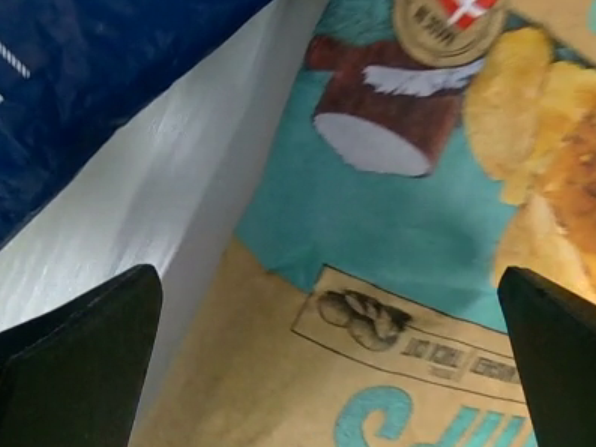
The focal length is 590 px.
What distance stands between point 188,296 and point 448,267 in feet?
0.31

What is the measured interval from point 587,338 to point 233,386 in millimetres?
98

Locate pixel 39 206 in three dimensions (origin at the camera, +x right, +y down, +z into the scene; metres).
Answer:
(-0.072, -0.005, 0.168)

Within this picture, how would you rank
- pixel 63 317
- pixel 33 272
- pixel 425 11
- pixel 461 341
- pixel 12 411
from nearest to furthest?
pixel 12 411 < pixel 63 317 < pixel 425 11 < pixel 461 341 < pixel 33 272

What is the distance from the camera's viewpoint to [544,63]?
14.8cm

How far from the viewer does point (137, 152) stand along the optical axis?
0.19 metres

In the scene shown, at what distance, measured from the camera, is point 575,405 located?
104 millimetres

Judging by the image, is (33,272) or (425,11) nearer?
(425,11)

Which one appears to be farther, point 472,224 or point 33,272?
point 33,272

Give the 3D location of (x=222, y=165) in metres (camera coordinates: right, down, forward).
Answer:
(-0.025, -0.019, 0.197)

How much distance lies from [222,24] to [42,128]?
57mm

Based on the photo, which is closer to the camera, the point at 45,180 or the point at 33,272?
the point at 45,180

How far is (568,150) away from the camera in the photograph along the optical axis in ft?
0.51

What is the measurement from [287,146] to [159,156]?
48 mm

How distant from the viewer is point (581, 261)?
171mm

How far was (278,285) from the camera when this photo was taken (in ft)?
0.53

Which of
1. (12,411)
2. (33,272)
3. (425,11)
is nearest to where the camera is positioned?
(12,411)

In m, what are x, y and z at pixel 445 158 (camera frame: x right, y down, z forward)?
(0.038, -0.017, 0.149)

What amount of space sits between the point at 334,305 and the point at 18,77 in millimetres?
99

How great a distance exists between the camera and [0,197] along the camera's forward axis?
0.16 metres

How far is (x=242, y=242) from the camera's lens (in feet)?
0.56

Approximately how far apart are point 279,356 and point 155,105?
0.09 metres

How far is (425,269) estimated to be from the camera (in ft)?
0.51
